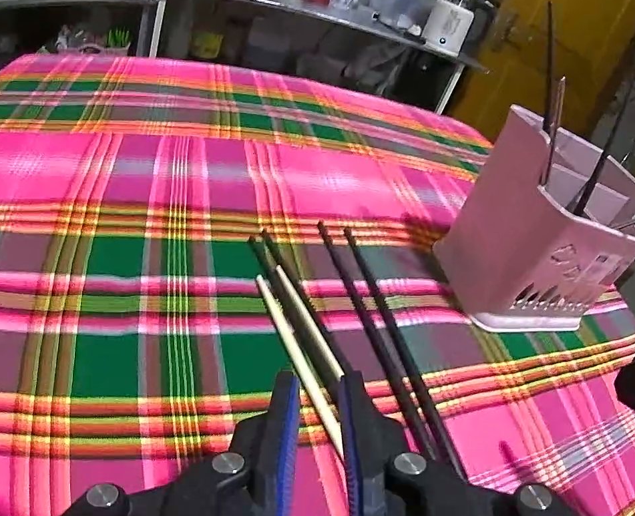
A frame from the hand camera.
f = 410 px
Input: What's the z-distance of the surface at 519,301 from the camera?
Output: 0.278 m
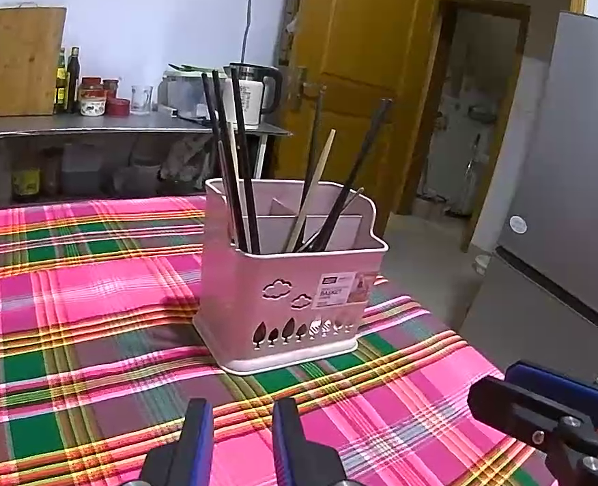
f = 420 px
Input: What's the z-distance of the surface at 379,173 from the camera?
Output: 2.137 m
